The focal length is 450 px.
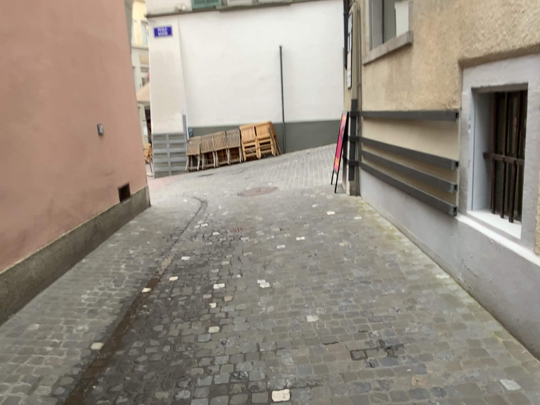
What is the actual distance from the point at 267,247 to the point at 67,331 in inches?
85.0

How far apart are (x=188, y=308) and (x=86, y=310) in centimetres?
88

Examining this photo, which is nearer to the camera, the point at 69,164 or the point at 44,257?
the point at 44,257

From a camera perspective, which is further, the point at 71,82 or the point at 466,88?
the point at 71,82

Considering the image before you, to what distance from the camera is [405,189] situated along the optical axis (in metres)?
4.51

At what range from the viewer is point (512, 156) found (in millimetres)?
3123

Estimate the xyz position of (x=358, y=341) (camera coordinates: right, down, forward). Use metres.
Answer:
(0.60, 0.90, 2.89)

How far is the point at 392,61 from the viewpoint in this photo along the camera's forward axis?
15.7ft

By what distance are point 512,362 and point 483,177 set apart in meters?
1.32

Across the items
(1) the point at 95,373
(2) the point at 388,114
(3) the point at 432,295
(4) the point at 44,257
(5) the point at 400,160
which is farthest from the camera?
(2) the point at 388,114

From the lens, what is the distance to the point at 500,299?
2.78 m

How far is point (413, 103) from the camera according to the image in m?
4.17

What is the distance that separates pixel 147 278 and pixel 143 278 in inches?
1.7

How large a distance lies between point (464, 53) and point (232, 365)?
2603 millimetres

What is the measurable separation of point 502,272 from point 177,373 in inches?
81.6

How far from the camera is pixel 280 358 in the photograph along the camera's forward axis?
2.77 meters

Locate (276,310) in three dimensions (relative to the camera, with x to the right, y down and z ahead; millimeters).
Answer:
(84, 826, 3436)

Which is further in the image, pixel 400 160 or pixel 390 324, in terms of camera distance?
pixel 400 160

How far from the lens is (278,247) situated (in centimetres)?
478

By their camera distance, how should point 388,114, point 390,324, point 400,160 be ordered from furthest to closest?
point 388,114, point 400,160, point 390,324

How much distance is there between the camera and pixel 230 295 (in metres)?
3.79

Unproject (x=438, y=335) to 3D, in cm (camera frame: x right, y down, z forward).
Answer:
(110, 84, 284)

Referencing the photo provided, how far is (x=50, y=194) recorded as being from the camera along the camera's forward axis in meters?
4.16
